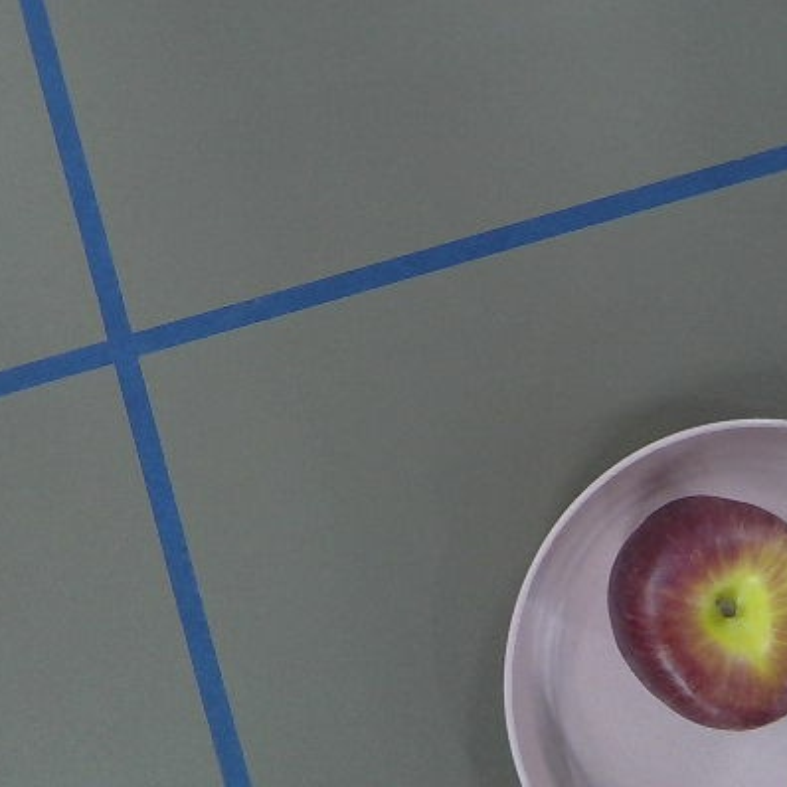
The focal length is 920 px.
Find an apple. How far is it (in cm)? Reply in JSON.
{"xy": [722, 598], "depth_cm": 30.5}
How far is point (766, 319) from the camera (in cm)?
38.5
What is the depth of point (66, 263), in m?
0.386
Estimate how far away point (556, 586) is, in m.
0.361
